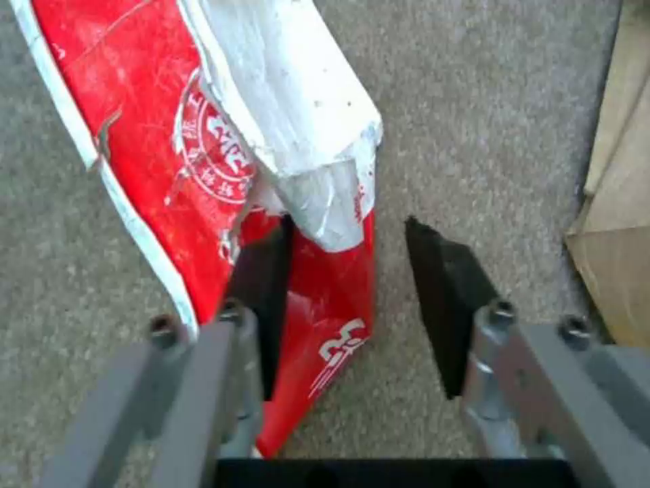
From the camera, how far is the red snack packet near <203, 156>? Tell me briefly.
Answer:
Looks like 4.7 in.
